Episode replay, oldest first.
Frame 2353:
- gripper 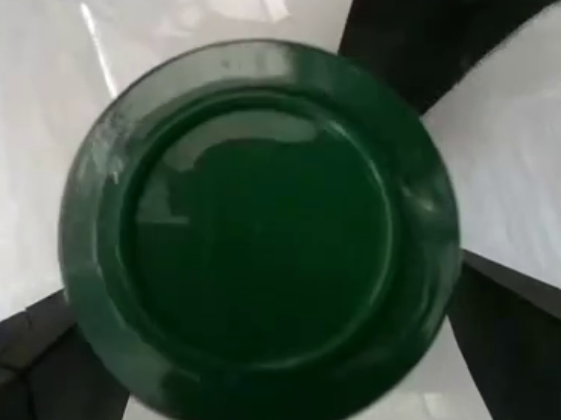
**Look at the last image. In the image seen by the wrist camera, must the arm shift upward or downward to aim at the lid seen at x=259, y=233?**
Up.

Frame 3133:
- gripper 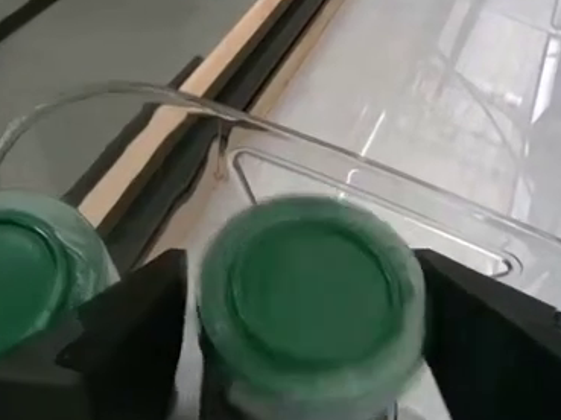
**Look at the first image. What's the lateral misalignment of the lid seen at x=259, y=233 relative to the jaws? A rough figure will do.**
Left 1 cm.

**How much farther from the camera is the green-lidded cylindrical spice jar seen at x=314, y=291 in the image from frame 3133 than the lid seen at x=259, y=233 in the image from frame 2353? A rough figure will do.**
2 cm.

